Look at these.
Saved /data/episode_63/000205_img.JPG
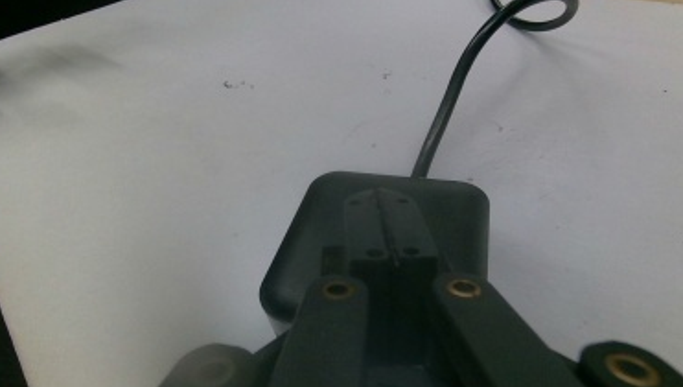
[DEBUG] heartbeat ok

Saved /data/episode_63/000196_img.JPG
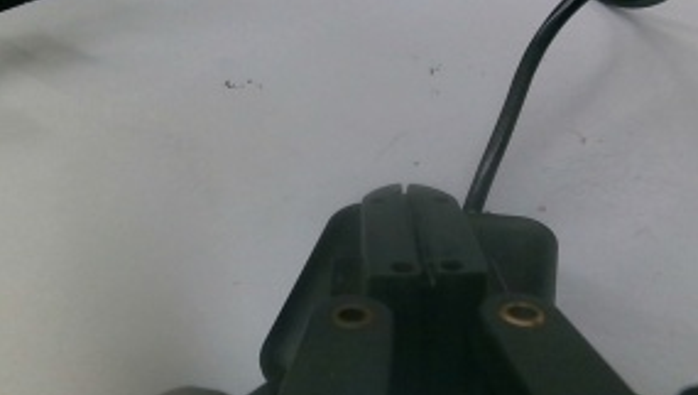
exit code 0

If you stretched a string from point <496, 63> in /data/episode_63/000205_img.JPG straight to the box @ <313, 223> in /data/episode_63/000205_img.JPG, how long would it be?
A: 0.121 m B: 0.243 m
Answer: B
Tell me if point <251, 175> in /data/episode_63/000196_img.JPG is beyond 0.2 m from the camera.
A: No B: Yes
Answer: B
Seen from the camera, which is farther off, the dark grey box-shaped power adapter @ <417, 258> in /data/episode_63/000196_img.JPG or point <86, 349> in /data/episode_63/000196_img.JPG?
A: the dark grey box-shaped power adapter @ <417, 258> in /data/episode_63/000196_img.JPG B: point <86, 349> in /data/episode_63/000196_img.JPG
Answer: B
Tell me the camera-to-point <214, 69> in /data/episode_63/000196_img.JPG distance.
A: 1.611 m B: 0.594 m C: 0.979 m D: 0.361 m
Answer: D
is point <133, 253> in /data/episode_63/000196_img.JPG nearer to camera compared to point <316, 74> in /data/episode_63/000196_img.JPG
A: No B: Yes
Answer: B
